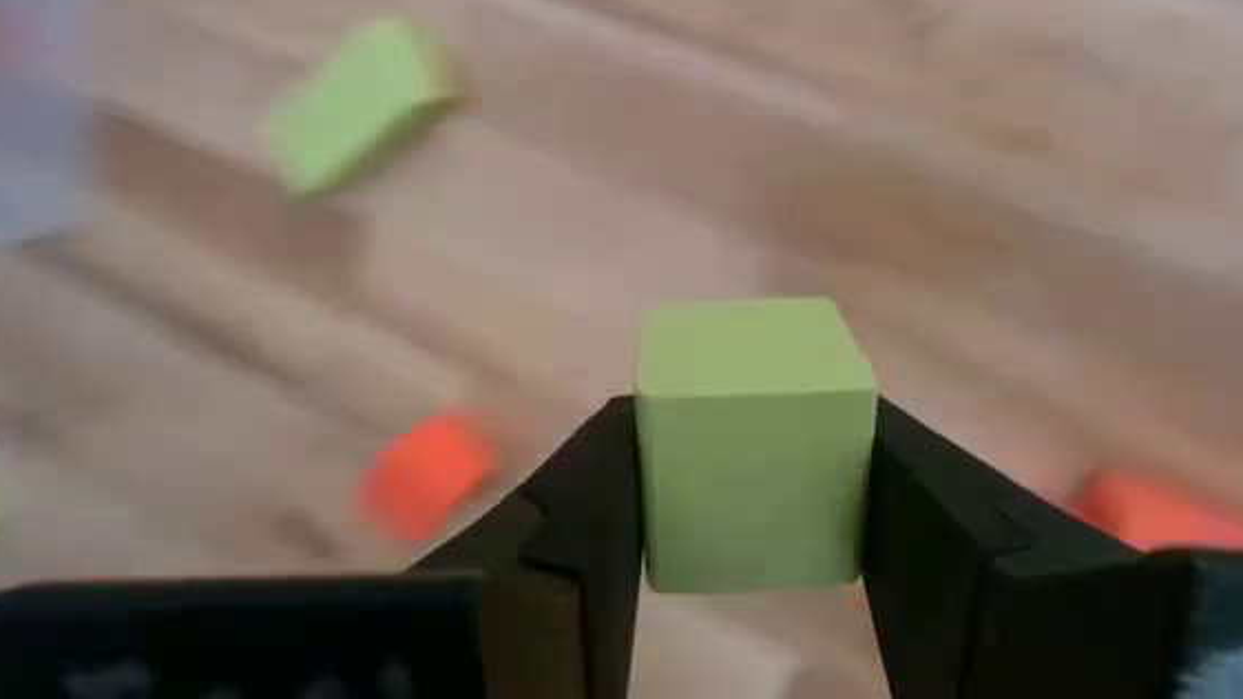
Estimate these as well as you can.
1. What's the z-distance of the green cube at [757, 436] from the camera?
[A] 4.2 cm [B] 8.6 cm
[B] 8.6 cm
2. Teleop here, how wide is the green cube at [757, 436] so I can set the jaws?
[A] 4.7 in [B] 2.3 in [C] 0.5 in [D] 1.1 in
[D] 1.1 in
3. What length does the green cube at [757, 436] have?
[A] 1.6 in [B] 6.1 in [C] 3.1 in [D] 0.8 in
[A] 1.6 in
